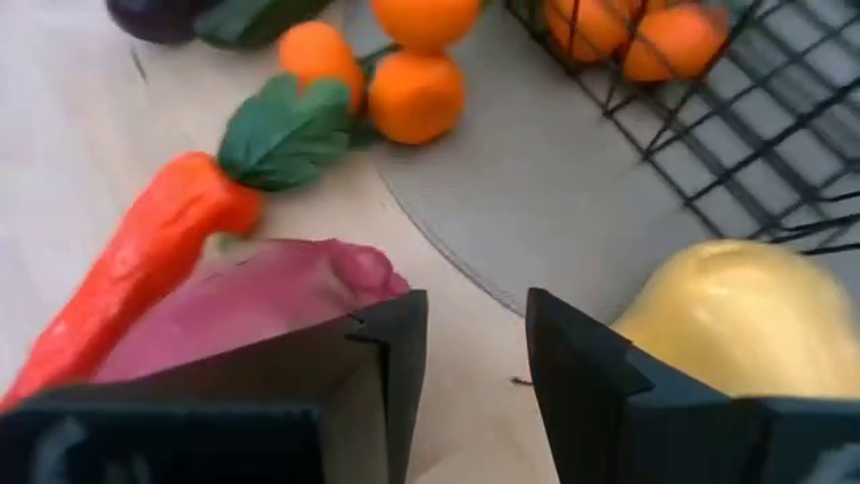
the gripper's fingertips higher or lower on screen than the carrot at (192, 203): lower
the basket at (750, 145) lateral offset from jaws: right by 6 in
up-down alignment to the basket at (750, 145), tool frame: up by 1 in
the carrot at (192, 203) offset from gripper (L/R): left by 4 in
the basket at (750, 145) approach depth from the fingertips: 5 in
